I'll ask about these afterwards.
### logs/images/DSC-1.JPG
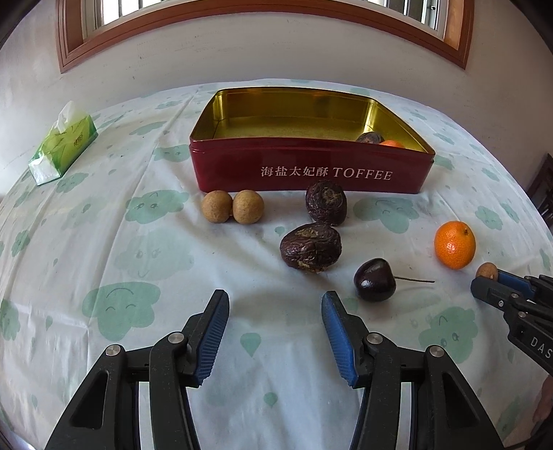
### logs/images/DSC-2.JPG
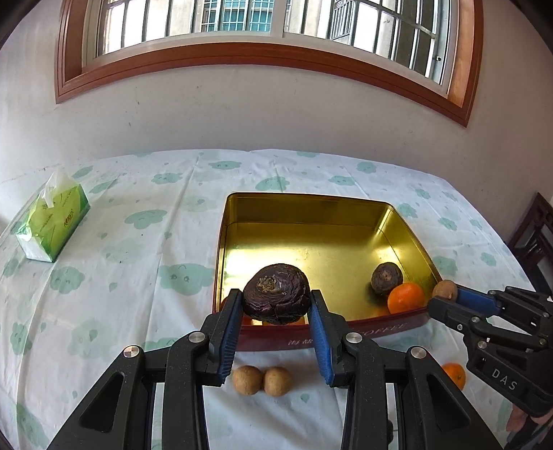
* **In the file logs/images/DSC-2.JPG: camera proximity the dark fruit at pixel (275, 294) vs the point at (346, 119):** dark fruit at pixel (275, 294)
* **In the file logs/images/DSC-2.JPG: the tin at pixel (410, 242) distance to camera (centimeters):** 25.3
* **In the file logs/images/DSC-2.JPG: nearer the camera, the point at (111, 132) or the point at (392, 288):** point at (392, 288)
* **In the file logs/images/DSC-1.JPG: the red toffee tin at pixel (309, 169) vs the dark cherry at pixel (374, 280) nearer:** dark cherry
